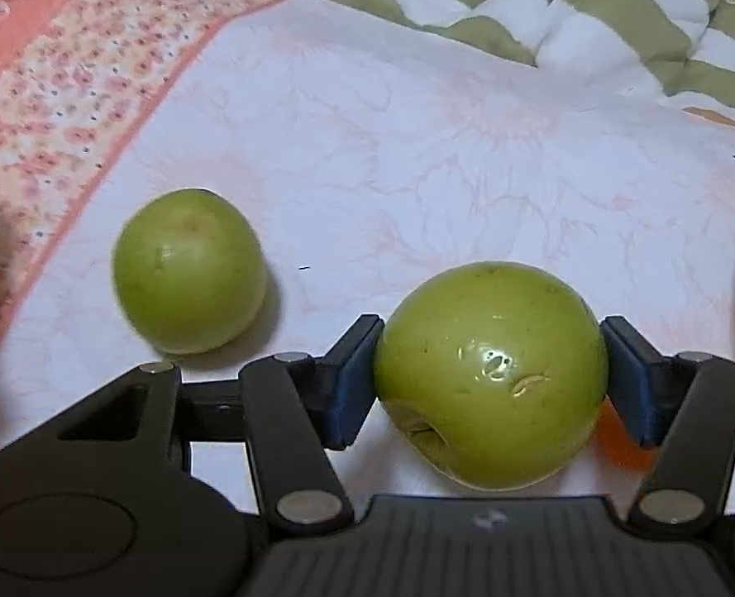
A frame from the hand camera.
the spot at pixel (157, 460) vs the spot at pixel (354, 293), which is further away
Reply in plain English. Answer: The spot at pixel (354, 293) sits farther back.
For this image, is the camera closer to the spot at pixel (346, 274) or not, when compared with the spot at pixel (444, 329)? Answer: No.
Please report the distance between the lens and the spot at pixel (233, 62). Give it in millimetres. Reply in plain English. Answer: About 273mm.
